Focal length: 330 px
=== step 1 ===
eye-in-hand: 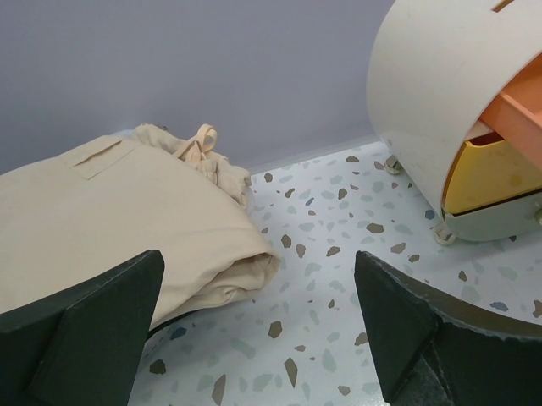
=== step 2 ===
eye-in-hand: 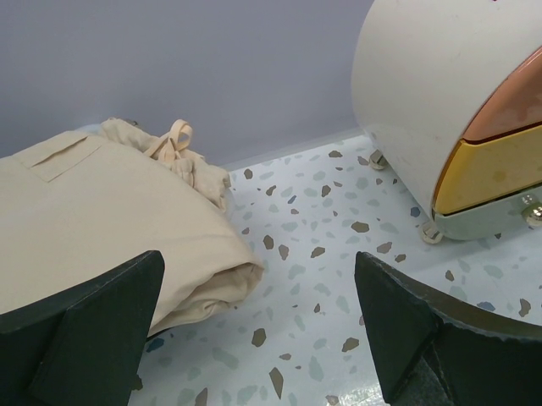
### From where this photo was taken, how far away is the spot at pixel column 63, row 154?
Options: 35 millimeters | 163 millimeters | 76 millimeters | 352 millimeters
352 millimeters

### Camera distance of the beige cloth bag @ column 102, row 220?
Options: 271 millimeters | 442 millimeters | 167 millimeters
271 millimeters

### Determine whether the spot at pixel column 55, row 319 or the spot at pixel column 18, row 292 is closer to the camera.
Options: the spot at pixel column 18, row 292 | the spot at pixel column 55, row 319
the spot at pixel column 55, row 319

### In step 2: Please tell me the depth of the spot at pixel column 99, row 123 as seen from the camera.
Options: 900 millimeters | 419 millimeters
419 millimeters

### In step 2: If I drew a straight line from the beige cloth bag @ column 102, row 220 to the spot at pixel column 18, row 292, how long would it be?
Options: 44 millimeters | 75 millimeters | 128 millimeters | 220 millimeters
75 millimeters

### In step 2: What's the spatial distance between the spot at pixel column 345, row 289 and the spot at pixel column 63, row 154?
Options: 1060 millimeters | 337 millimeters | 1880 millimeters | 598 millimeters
337 millimeters

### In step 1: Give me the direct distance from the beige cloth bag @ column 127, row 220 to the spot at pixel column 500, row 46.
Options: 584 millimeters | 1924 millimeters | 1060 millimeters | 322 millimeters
322 millimeters

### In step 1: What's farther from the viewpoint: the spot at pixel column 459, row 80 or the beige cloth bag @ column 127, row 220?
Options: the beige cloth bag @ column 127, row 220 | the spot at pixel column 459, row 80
the beige cloth bag @ column 127, row 220

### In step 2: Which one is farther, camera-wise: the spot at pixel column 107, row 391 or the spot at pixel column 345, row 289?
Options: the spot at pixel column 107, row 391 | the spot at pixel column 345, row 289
the spot at pixel column 345, row 289

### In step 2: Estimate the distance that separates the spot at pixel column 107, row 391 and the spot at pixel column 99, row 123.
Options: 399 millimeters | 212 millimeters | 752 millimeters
399 millimeters

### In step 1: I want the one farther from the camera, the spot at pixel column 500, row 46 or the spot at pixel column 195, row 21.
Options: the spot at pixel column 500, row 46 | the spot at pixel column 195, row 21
the spot at pixel column 195, row 21

